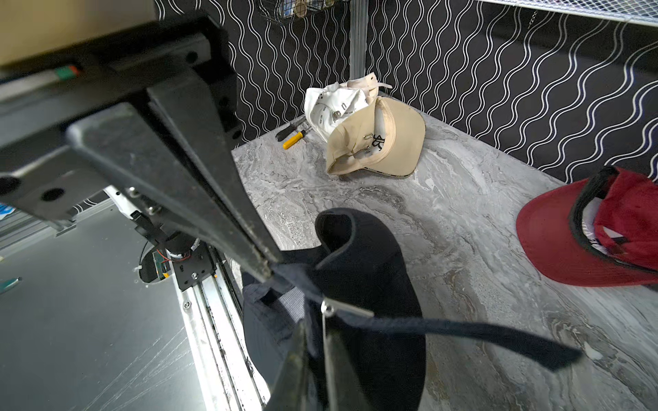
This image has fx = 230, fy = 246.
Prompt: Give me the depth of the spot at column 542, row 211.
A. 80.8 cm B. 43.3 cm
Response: B

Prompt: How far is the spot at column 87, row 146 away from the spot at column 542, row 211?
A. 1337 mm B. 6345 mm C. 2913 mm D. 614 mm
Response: D

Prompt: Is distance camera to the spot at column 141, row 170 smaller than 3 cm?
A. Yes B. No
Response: B

